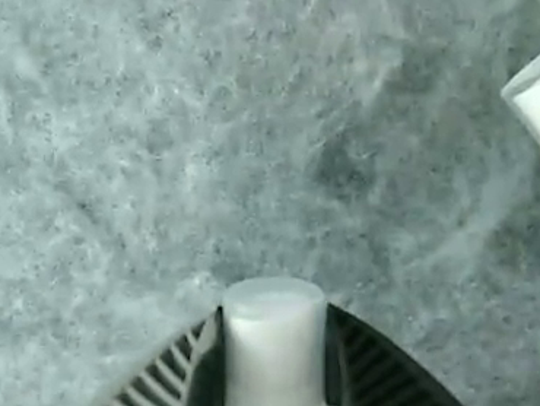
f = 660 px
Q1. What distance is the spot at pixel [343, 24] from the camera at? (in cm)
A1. 17.6 centimeters.

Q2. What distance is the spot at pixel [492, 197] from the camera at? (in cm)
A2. 16.4 centimeters.

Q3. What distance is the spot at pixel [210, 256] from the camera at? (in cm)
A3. 18.0 centimeters.

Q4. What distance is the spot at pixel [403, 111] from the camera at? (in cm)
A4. 17.1 centimeters.

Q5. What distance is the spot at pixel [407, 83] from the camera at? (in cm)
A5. 17.1 centimeters.

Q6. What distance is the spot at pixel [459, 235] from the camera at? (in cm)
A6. 16.6 centimeters.

